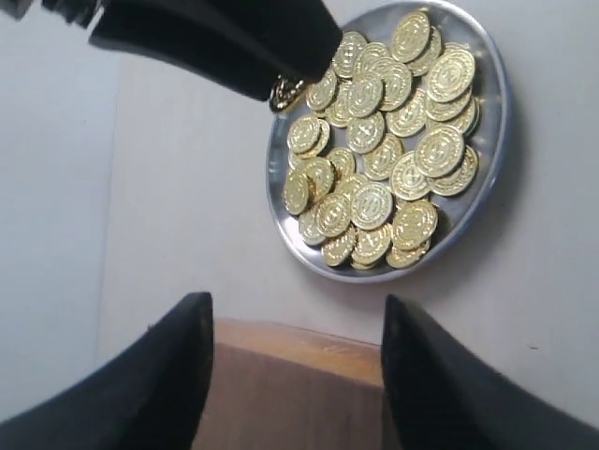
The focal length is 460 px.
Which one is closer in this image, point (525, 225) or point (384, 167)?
point (525, 225)

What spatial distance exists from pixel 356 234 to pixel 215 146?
8.75 inches

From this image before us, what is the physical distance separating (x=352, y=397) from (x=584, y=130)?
17.9cm

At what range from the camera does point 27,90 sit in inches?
23.60

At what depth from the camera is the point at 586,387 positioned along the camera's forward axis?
8.65 inches

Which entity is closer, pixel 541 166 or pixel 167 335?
pixel 167 335

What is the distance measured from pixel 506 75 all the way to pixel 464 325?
143 millimetres

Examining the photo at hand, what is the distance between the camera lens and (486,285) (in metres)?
0.261

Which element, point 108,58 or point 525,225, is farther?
point 108,58

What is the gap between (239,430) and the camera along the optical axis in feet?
0.752

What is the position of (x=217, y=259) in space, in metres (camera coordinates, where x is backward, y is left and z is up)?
(-0.448, 0.078, -0.053)

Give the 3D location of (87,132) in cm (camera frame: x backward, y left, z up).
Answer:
(-64.7, 29.3, 10.0)

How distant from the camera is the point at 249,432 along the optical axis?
22.4 centimetres

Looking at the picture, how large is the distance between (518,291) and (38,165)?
573 millimetres

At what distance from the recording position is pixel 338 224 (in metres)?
0.335

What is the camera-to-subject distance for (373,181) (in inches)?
12.79

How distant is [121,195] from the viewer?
24.73 inches

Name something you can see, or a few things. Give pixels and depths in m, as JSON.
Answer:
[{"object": "box", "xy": [289, 383], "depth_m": 0.211}, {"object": "plate", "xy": [455, 208], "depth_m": 0.278}]
